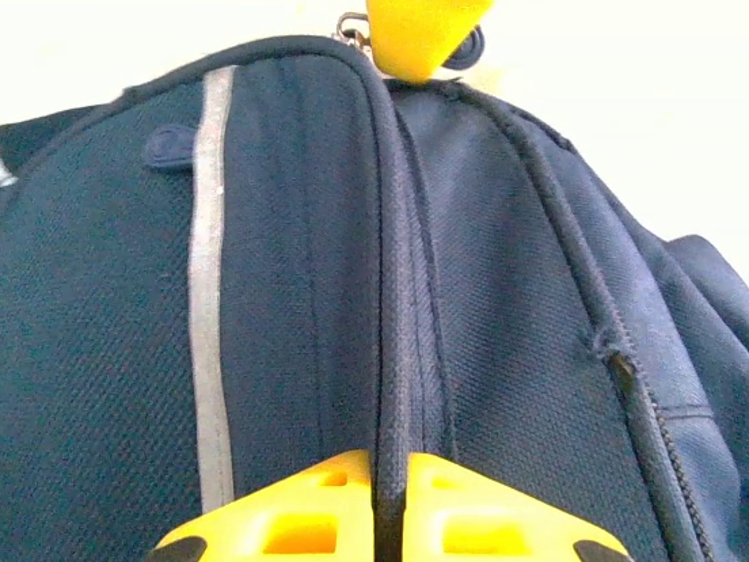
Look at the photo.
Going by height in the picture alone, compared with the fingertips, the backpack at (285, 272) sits higher.
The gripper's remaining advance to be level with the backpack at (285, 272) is 3.9 cm.
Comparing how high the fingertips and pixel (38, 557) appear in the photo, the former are higher.
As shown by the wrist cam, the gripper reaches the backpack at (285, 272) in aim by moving up.
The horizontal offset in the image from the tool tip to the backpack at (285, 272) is 2.3 cm left.
